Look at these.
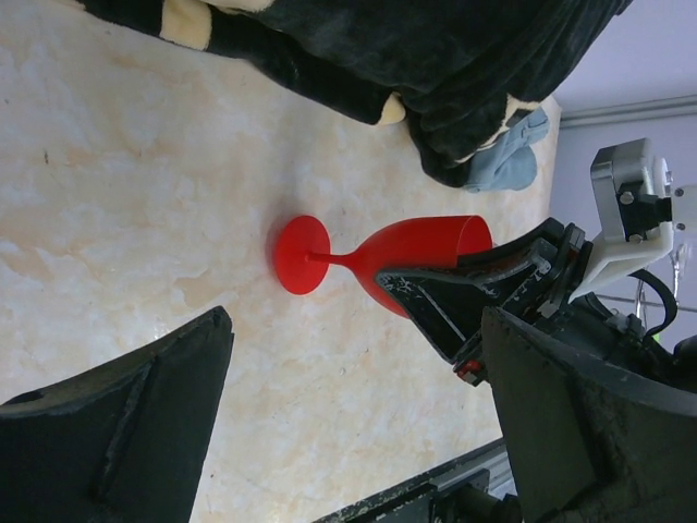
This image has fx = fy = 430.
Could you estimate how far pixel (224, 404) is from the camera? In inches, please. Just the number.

14.4

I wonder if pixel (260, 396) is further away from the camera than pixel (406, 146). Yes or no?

No

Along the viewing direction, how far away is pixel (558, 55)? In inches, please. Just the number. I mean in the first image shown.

15.2

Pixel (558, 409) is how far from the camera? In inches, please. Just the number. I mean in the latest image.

3.6

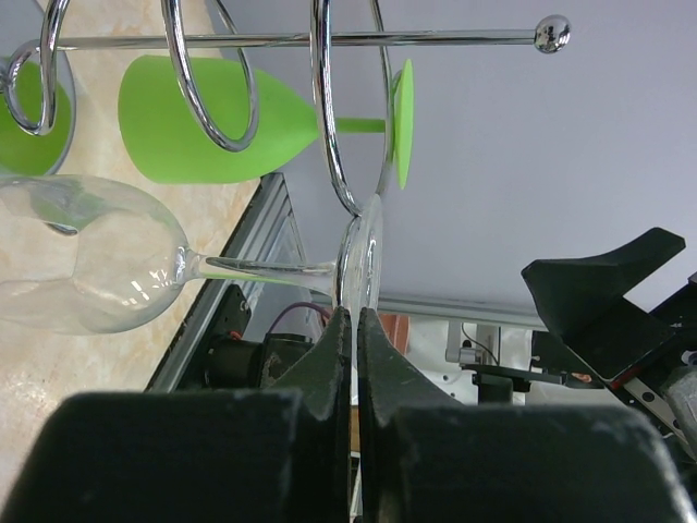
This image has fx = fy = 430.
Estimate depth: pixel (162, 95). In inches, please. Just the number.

9.7

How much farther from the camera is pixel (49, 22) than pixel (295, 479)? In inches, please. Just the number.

5.0

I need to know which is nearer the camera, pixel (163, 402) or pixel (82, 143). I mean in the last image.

pixel (163, 402)

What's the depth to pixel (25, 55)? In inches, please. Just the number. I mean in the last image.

8.8

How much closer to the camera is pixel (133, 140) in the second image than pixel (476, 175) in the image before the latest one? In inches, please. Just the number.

13.2

